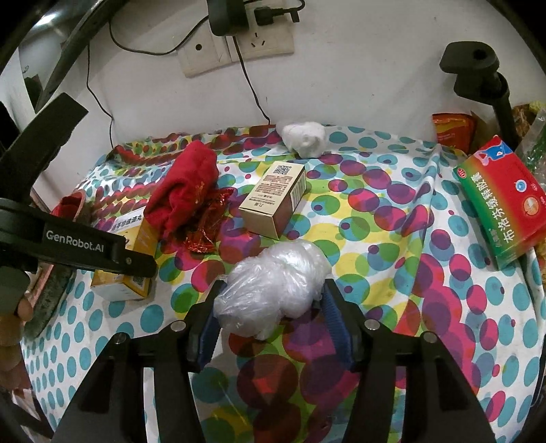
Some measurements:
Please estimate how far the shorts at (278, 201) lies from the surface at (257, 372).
I don't see any shorts in this image.
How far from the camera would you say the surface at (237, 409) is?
~86 millimeters
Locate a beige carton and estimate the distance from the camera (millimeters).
(273, 201), 147 millimeters
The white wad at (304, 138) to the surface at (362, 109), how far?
~115 millimeters
